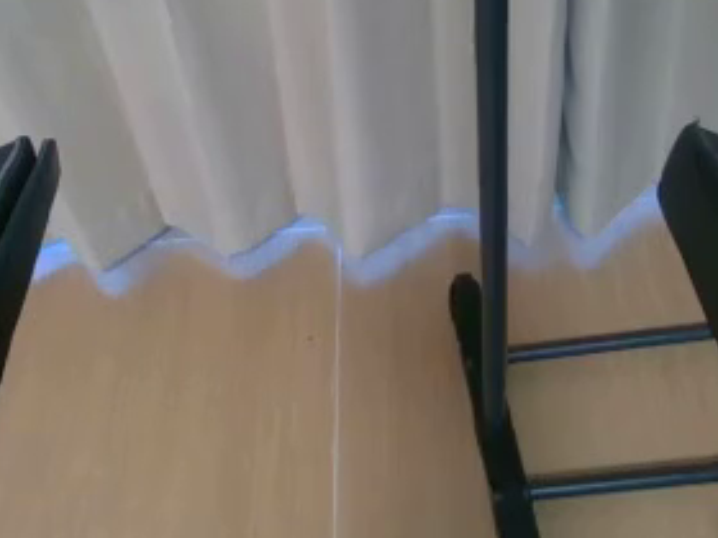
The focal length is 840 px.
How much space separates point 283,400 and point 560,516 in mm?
332

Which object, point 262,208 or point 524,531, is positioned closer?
point 524,531

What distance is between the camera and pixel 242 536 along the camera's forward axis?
0.908 meters

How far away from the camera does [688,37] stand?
0.908 m

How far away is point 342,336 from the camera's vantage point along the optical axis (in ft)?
3.447

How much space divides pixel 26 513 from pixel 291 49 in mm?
613

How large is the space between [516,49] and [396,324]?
0.367 metres

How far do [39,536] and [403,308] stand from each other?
1.648 ft

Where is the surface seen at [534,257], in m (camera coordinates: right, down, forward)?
(0.222, -0.017, 1.094)

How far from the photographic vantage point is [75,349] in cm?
109.0

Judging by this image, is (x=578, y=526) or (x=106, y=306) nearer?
(x=578, y=526)

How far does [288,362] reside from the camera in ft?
3.409

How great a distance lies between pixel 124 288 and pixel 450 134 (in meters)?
0.493

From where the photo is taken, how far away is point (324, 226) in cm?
113.4

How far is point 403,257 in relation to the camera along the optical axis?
1.116 metres

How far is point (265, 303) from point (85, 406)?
26.0 centimetres

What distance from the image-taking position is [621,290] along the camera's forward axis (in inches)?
41.27

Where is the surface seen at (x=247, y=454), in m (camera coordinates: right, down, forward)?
(-0.130, 0.211, 0.967)

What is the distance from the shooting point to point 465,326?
101.7 centimetres

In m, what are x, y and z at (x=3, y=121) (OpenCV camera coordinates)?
(-0.420, -0.174, 0.942)
